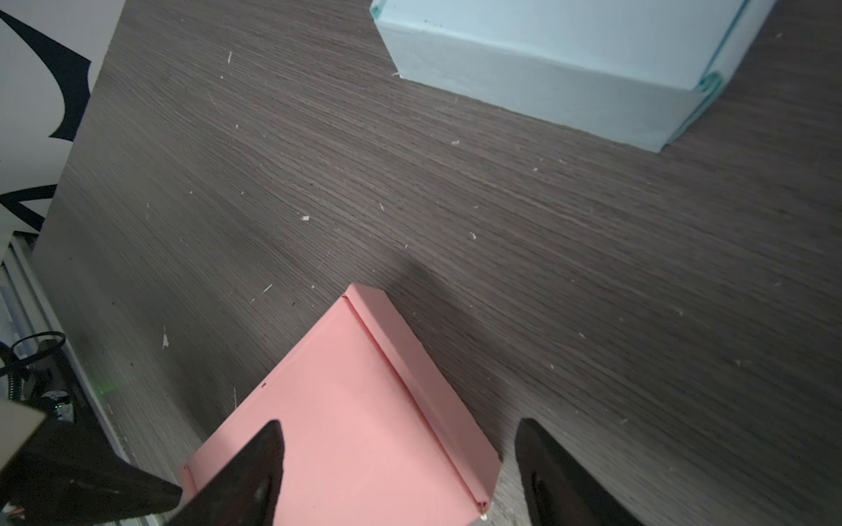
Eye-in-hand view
Could you work out how far sideways the hand needs to shift to line up with the light blue closed box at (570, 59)?
Answer: right: 6.7 centimeters
For the light blue closed box, give the up-or-down offset from the gripper's boresight in the wrist image.
Answer: up: 10.3 centimeters
Robot, how far forward along the gripper's pointing direction is the light blue closed box from your fingertips?
Answer: approximately 7.4 centimeters
